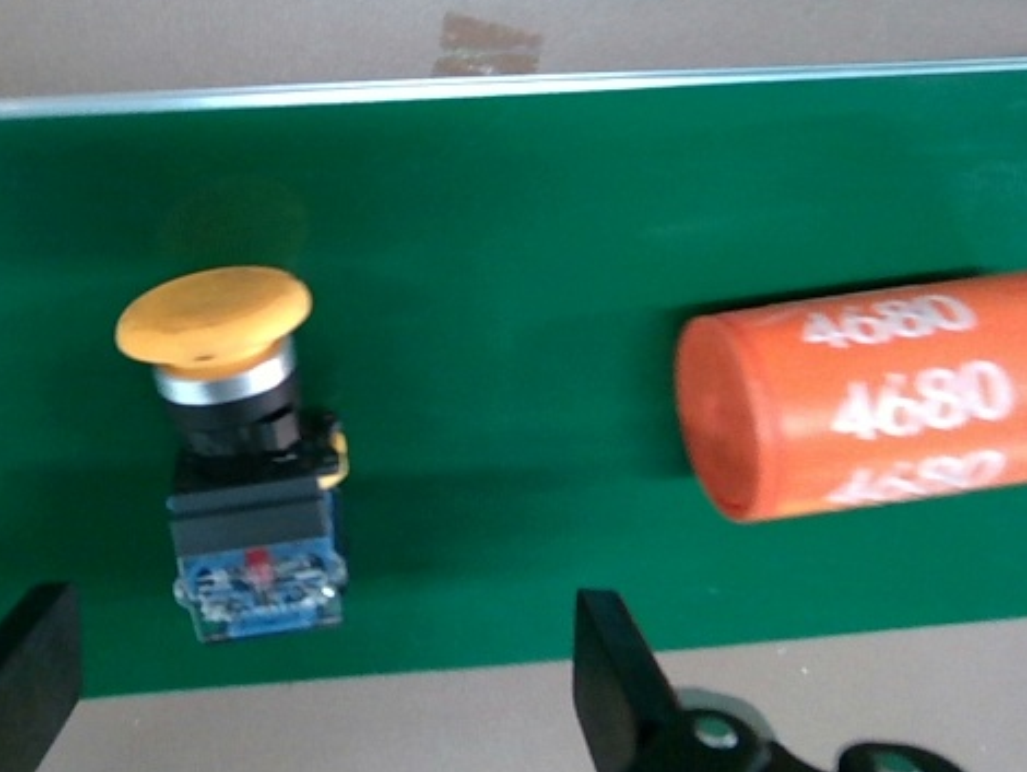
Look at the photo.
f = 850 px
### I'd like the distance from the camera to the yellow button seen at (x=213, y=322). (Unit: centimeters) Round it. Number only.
17

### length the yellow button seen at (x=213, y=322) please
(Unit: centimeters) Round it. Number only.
4

